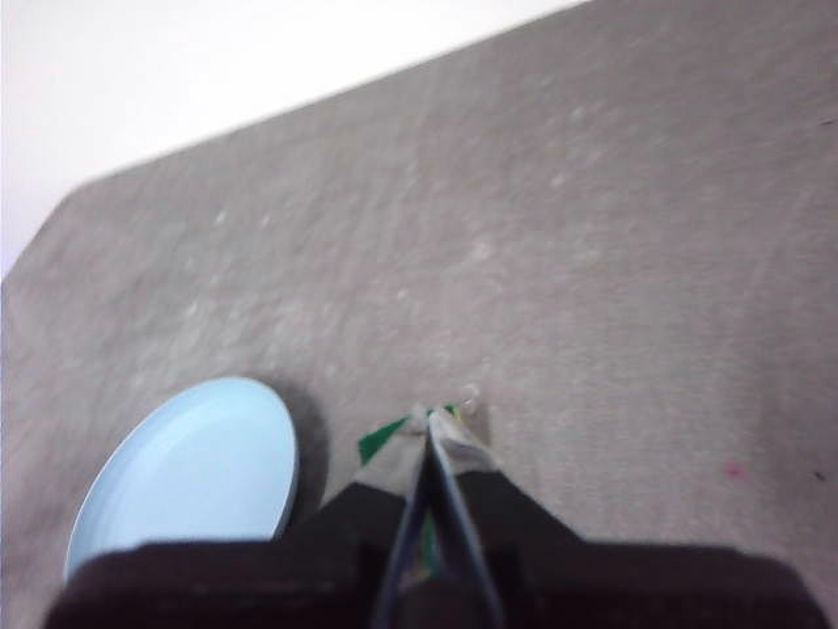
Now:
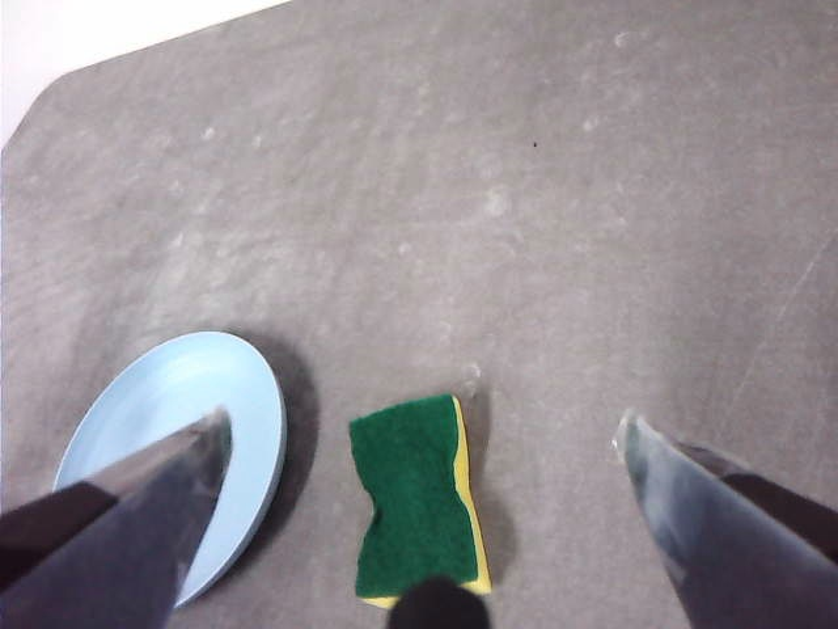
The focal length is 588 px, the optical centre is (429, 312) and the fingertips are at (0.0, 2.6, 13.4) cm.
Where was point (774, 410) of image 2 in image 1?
[744, 395]
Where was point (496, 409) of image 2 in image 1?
[495, 421]
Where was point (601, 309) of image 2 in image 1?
[582, 327]
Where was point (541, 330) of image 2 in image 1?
[531, 350]
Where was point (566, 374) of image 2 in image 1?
[556, 384]
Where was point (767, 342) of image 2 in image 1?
[732, 338]
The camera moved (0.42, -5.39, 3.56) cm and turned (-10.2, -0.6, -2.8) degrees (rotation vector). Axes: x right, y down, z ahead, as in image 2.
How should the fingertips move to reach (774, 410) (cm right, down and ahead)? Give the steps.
Match in image 1: (744, 395)
Lens distortion: small
Without the rotation = (744, 395) rotated by (10.2, 0.6, 2.8) degrees = (746, 305)
Parallax in y = 305 - 410 = -105 px
Pixels from centre = 305 - 312 = -7 px
Depth = (focal length · move down - pixels from centre · move ahead) / parallax = (588 · (-5.39) - (-7) · 3.56) / (-105) = (-3169.32 - (-24.92)) / (-105) = -3144.4 / (-105) = 29.9 cm
Right of the camera ≈ 17.3 cm
Down from the camera ≈ 4.9 cm
From the fingertips = (right, down, depth) - fingertips = (17.3, 4.9, 29.9) - (0.0, 2.6, 13.4) = (17.3, 2.3, 16.5) cm
Would closing now pinch that exact spot? no
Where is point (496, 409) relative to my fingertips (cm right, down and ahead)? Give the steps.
Match in image 1: (495, 421)
Lens distortion: small
Without the rotation = (495, 421) rotated by (10.2, 0.6, 2.8) degrees = (497, 318)
Parallax in y = 318 - 409 = -91 px
Pixels from centre = 318 - 312 = 6 px
Depth = (focal length · move down - pixels from centre · move ahead) / parallax = (588 · (-5.39) - 6 · 3.56) / (-91) = (-3169.32 - 21.36) / (-91) = -3190.68 / (-91) = 35.1 cm
Right of the camera = (x - centre x) · depth / focal length = (496 - 429) · 35.1 / 588 = 4.0 cm
Down from the camera = (y - centre y) · depth / focal length = (409 - 312) · 35.1 / 588 = 5.8 cm
From the fingertips = (right, down, depth) - fingertips = (4.0, 5.8, 35.1) - (0.0, 2.6, 13.4) = (4.0, 3.2, 21.7) cm
Would closing now pinch that exact spot? no
